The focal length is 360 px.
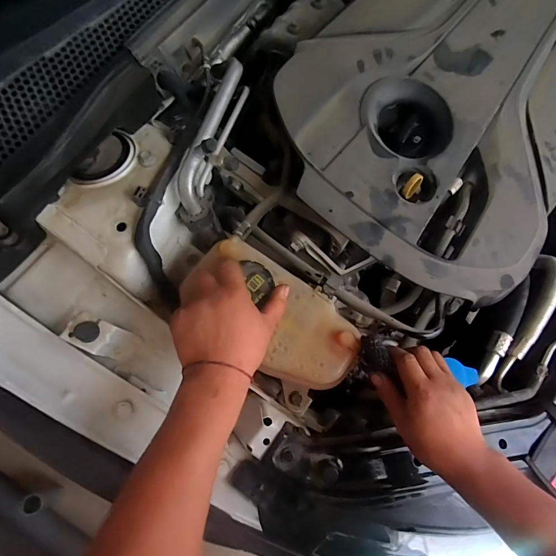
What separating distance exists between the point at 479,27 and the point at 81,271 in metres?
0.637

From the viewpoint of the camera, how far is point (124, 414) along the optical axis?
0.415 m

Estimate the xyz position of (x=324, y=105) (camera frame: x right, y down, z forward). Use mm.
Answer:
(63, -225, 470)

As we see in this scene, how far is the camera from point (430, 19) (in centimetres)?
50.1

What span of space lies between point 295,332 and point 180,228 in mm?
212

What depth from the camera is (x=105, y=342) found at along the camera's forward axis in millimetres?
412

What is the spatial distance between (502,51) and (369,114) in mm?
232

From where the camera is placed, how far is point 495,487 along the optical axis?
309 millimetres

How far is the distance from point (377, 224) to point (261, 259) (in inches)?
6.01

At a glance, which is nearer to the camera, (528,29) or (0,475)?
(528,29)

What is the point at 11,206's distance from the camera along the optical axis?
1.372 ft

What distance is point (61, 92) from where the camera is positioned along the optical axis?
0.458m

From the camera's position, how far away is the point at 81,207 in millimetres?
448

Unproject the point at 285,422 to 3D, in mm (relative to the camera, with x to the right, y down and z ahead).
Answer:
(12, 171, 427)

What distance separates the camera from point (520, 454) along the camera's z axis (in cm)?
44.8

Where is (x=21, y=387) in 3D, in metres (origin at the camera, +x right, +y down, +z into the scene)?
(-0.264, 0.115, 0.406)

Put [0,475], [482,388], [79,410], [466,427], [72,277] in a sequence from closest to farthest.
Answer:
[466,427], [79,410], [72,277], [482,388], [0,475]

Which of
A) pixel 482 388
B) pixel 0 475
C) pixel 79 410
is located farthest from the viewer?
pixel 0 475

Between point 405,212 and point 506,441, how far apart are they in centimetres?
34.0

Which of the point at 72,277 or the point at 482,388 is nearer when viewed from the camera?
the point at 72,277

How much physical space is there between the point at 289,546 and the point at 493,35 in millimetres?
727

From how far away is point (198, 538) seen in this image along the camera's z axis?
29.4 centimetres

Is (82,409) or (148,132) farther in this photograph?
(148,132)
